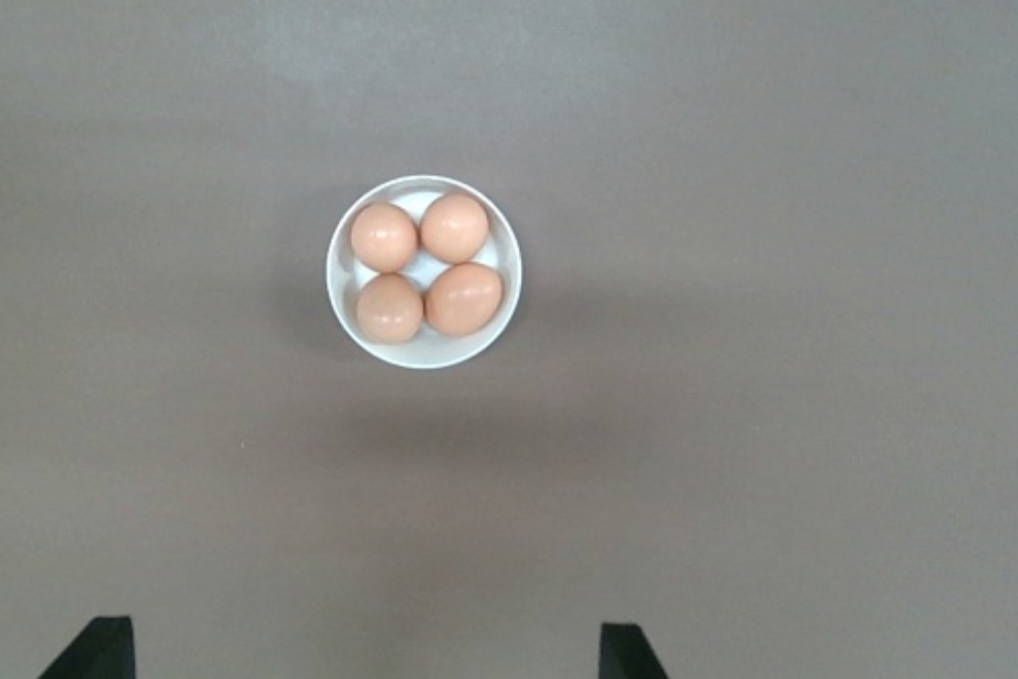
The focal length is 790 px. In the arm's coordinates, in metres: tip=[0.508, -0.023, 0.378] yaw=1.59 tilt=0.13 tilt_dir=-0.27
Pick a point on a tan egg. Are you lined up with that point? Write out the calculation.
Tan egg: at (465, 297)
Spot straight below the gripper: (422, 317)
Gap right in the picture ≈ 0.026 m
Gap up in the picture ≈ 0.012 m
Picture right, in the arm's axes = (cos(yaw), sin(yaw)) = (cos(1.59), sin(1.59)) = (-0.019, 1.000)
Picture up, in the arm's axes = (-sin(yaw), cos(yaw)) = (-1.000, -0.019)
Move = gap right × picture right + gap up × picture up = 0.026 × (-0.019, 1.000) + 0.012 × (-1.000, -0.019) = (-0.012, 0.026) m
New position = tip + move = (0.508, -0.023) + (-0.012, 0.026) = (0.496, 0.003) m
Distance to move = √((-0.012)² + 0.026²) = 0.029 m
Lined up (within 0.02 m)? 0.029 ≥ 0.02, so no
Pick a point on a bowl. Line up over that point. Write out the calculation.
Bowl: at (432, 348)
Spot straight below the gripper: (422, 317)
Gap right in the picture ≈ 0.006 m
Gap up in the picture ≈ -0.022 m
Picture right, in the arm's axes = (cos(yaw), sin(yaw)) = (cos(1.59), sin(1.59)) = (-0.019, 1.000)
Picture up, in the arm's axes = (-sin(yaw), cos(yaw)) = (-1.000, -0.019)
Move = gap right × picture right + gap up × picture up = 0.006 × (-0.019, 1.000) + (-0.022) × (-1.000, -0.019) = (0.022, 0.006) m
New position = tip + move = (0.508, -0.023) + (0.022, 0.006) = (0.530, -0.017) m
Distance to move = √(0.022² + 0.006²) = 0.023 m
Lined up before the move (within 0.02 m)? 0.023 ≥ 0.02, so no
